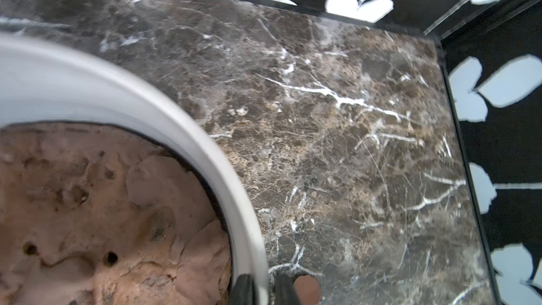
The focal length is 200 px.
[request] Left or right of the gripper: the lumpy brown soil mass near <104, 250>?
[reply] Relative to my fingers, the lumpy brown soil mass near <104, 250> is on my left.
[request] How far does the camera sit from the lumpy brown soil mass near <104, 250> in centimetres?
[reply] Seen from the camera, the lumpy brown soil mass near <104, 250> lies at a depth of 12.5 cm.
